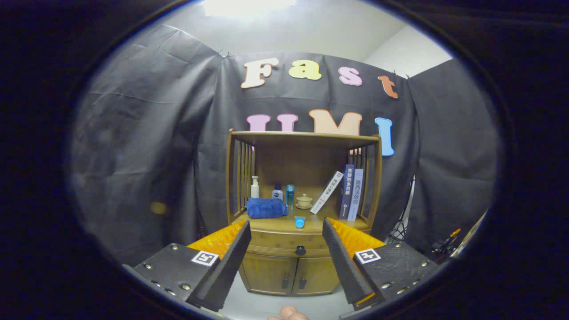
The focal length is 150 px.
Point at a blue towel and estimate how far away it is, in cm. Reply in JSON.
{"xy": [263, 208], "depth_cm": 56.3}
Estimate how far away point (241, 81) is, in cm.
78.2
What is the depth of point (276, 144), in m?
0.697
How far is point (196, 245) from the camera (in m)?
0.081
